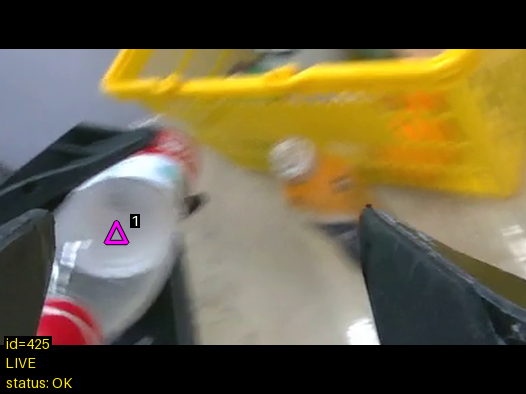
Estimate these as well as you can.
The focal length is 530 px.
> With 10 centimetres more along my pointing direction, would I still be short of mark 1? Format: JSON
{"value": false}
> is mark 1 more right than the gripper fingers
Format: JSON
{"value": false}
